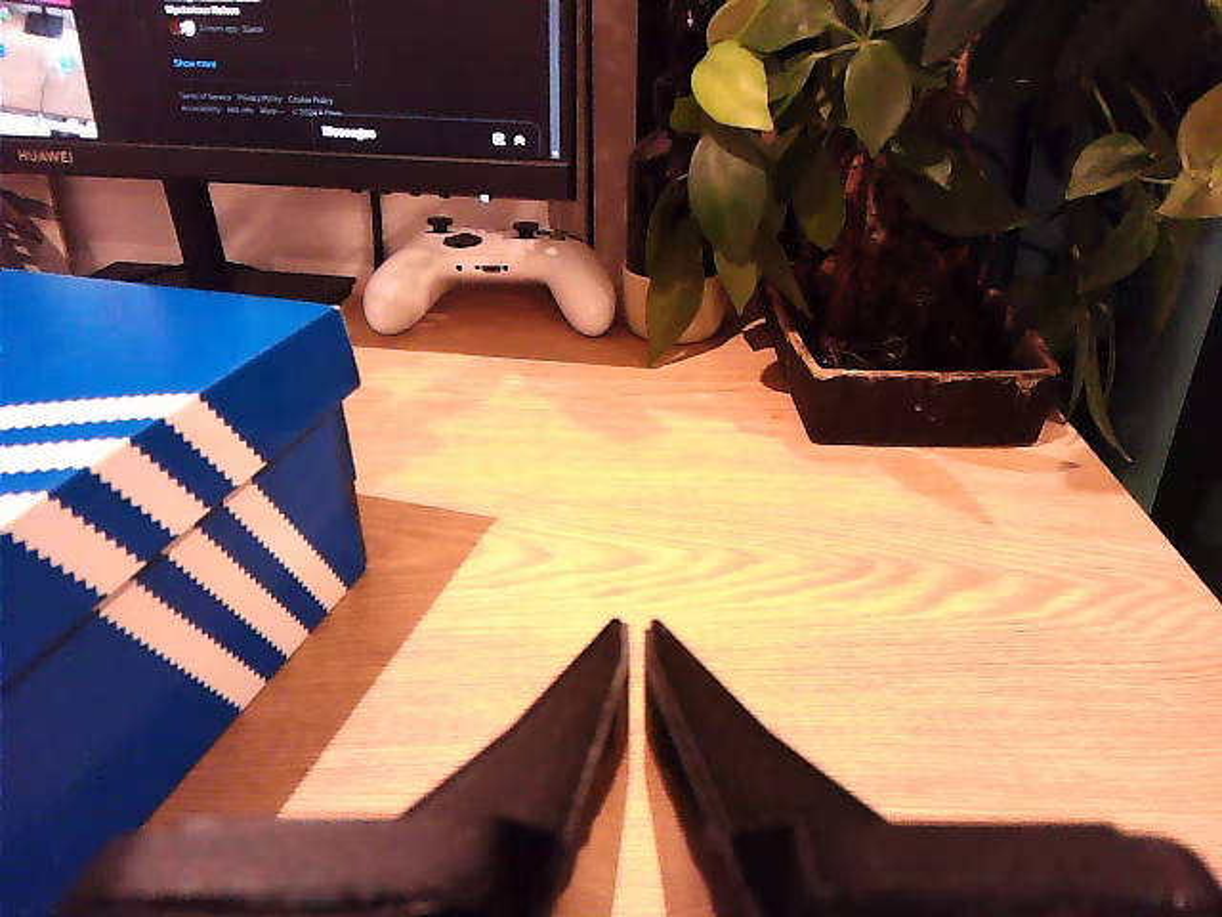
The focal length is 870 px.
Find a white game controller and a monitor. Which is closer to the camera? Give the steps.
White game controller: at (491, 277), depth ≈ 56.9 cm
Monitor: at (289, 86), depth ≈ 42.4 cm
Depths: 42.4 < 56.9
Closer to the camera: monitor
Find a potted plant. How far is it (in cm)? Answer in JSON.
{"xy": [898, 230], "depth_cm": 43.8}
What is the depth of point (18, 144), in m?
0.457
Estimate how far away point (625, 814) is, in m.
0.259
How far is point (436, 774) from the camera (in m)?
0.274
